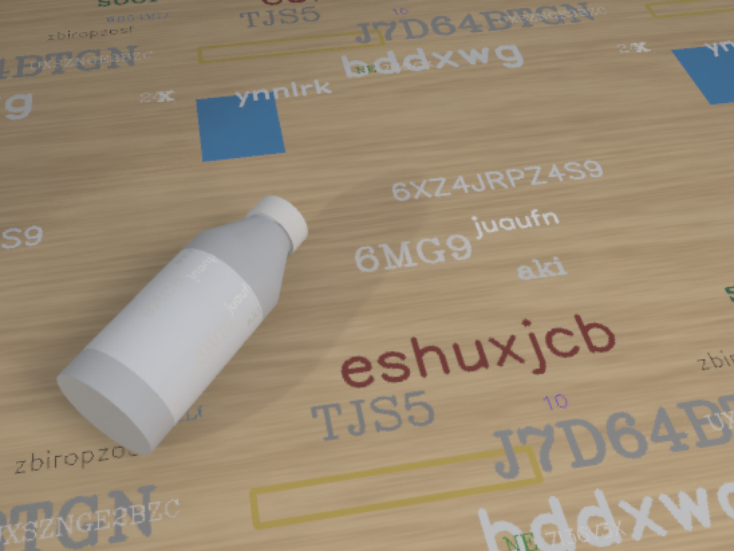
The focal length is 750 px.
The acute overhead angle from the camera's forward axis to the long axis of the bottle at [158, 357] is 27°.
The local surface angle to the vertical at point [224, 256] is 79°.
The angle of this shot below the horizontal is 51°.
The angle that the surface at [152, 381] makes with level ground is 41°.
